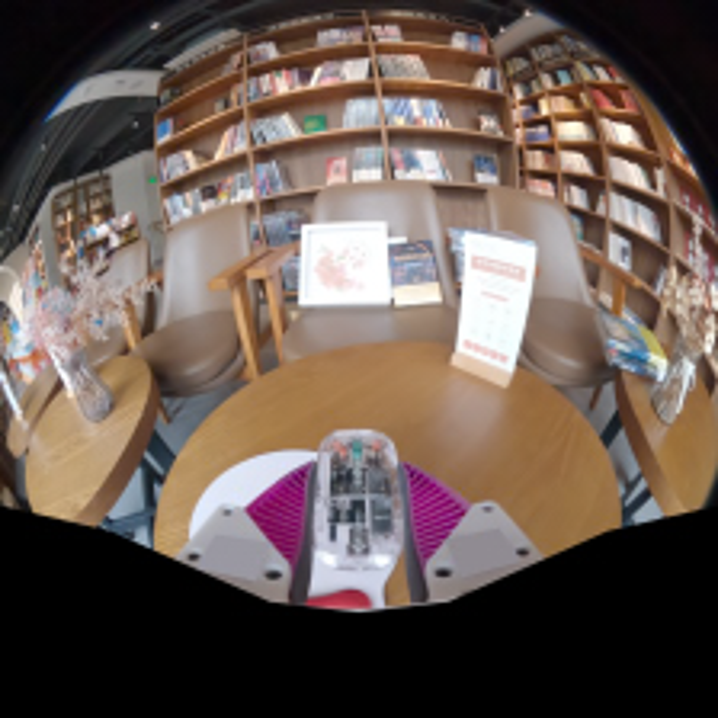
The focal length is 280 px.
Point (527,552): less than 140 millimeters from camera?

yes

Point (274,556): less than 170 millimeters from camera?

yes

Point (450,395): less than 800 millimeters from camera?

yes

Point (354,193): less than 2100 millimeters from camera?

yes

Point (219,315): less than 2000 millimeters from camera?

yes

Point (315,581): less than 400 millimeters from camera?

yes

